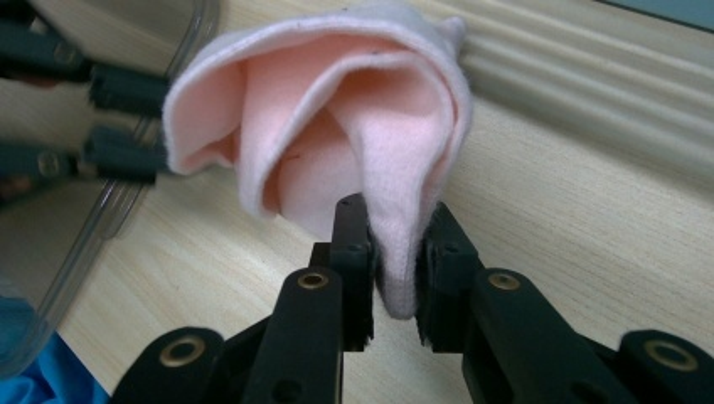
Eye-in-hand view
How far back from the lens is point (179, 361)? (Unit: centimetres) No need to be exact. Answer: about 5 cm
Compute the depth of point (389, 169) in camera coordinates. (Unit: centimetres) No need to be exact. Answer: about 9 cm
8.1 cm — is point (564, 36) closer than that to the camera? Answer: no
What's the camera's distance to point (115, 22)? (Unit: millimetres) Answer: about 205 mm
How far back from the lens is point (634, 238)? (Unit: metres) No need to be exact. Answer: about 0.11 m
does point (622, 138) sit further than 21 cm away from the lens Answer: no
